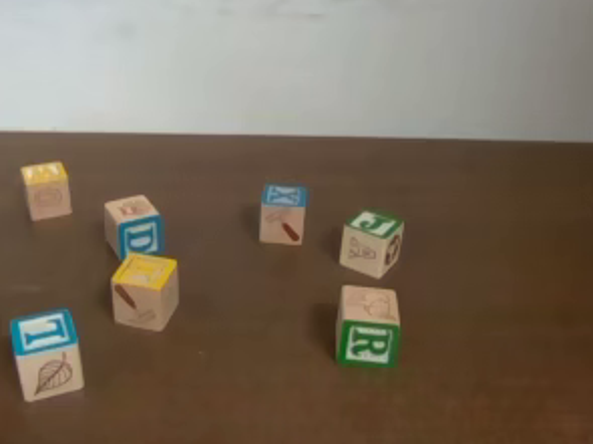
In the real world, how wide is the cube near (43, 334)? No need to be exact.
3 cm
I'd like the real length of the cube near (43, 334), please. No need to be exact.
4 cm
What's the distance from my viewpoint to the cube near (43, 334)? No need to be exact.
32 cm
